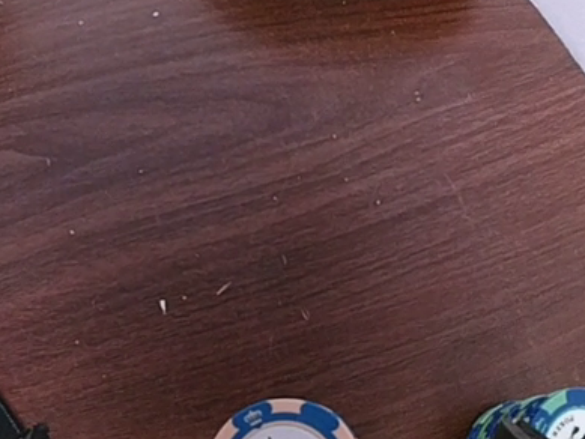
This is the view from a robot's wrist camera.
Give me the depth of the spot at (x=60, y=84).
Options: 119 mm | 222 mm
222 mm
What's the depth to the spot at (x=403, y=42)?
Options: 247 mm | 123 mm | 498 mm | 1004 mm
247 mm
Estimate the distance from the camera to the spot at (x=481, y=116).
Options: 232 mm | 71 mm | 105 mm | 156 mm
232 mm
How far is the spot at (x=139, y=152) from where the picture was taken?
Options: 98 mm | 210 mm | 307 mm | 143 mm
210 mm
